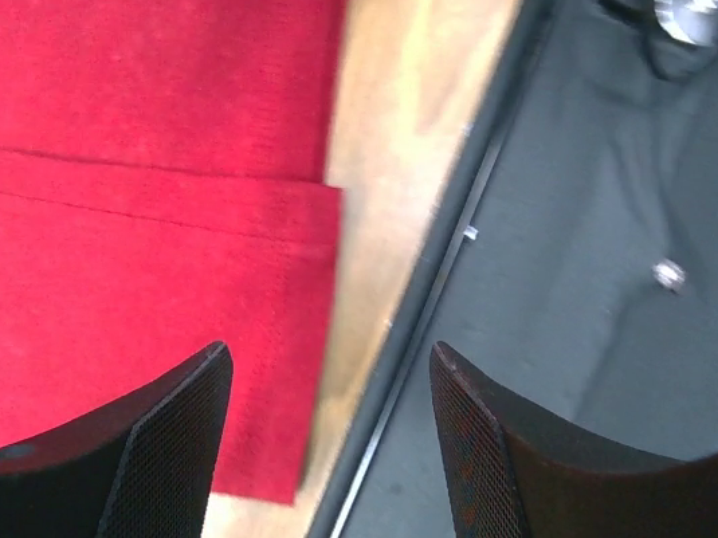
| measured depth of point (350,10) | 19.8 cm |
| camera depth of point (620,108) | 20.1 cm |
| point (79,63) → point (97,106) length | 1.7 cm |
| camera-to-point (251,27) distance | 19.4 cm |
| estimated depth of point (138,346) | 19.3 cm |
